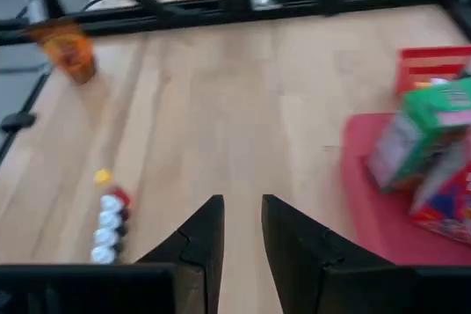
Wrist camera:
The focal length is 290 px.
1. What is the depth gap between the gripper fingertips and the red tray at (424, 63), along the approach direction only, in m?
0.299 m
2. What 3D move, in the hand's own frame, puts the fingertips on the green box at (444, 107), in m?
0.177 m to the right, 0.012 m up, 0.135 m forward
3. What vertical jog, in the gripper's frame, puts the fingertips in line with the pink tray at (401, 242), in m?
0.127 m down
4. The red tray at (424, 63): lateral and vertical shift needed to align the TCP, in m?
0.268 m to the right, 0.039 m up
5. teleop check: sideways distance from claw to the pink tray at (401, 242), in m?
0.180 m to the right
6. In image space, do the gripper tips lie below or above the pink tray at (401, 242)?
above
